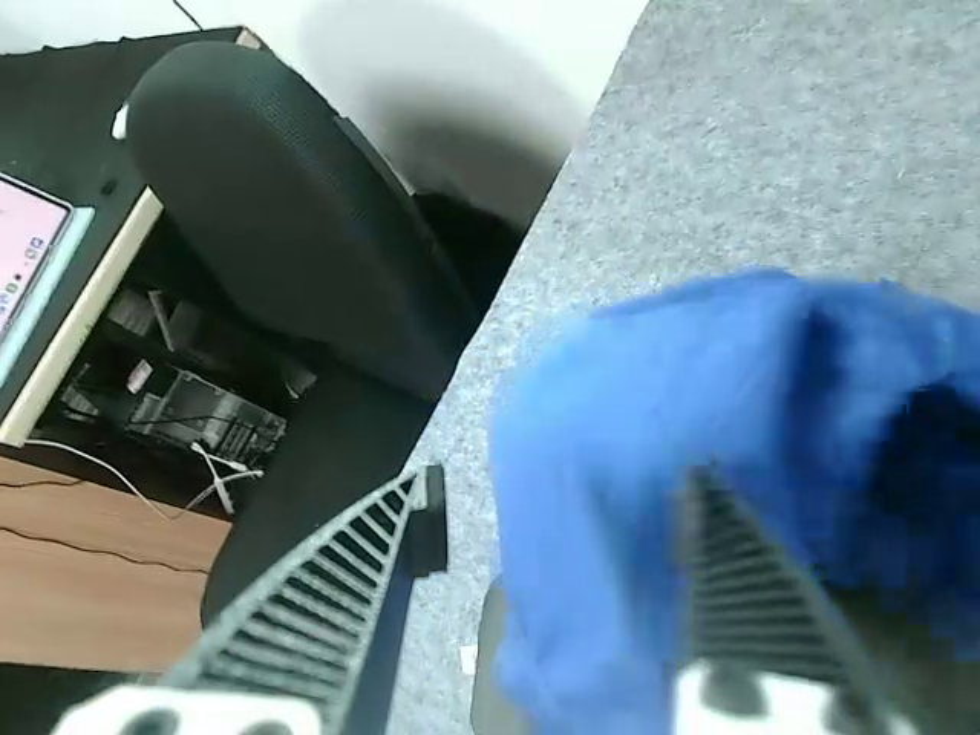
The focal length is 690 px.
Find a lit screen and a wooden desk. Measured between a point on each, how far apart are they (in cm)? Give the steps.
Lit screen: at (23, 230), depth ≈ 89.4 cm
Wooden desk: at (92, 574), depth ≈ 102.6 cm
Gap across the image ≈ 48.4 cm
Depth gap = 102.6 − 89.4 = 13.2 cm
Distance = √(gap across the image² + depth gap²) = √(48.4² + 13.2²) = 50.2 cm
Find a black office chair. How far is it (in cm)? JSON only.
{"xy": [293, 247], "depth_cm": 67.6}
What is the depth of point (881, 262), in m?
0.361
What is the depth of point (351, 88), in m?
0.831
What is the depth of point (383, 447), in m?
0.926
